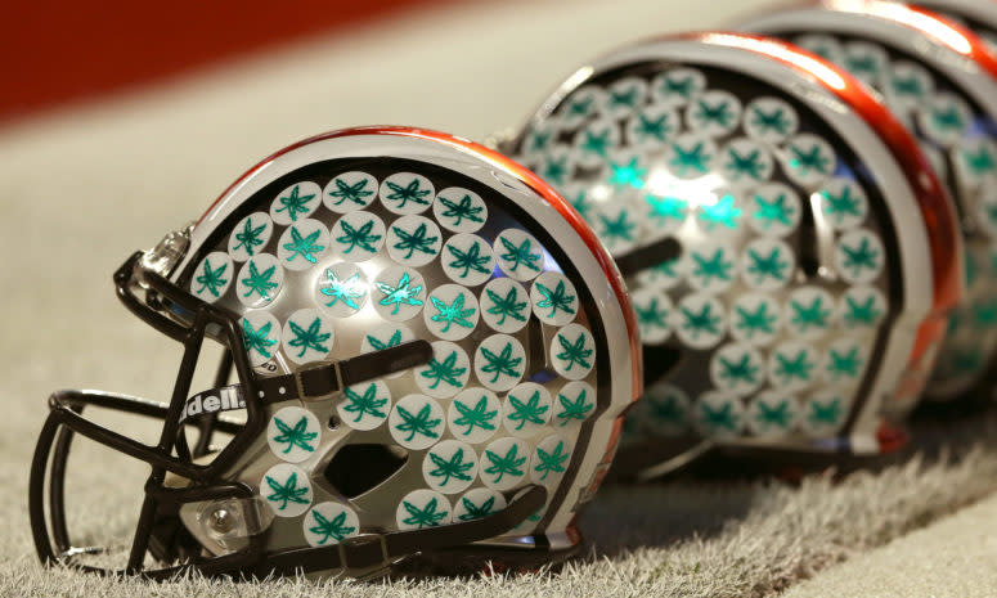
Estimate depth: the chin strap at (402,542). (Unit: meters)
1.046m or so.
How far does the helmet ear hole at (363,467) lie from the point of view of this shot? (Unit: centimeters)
Looks like 105.9cm.
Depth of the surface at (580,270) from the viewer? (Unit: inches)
Roughly 41.2in.
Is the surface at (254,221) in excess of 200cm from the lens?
no
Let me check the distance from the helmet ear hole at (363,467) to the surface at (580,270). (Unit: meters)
Around 0.173m, point to point.
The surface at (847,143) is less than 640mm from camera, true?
no
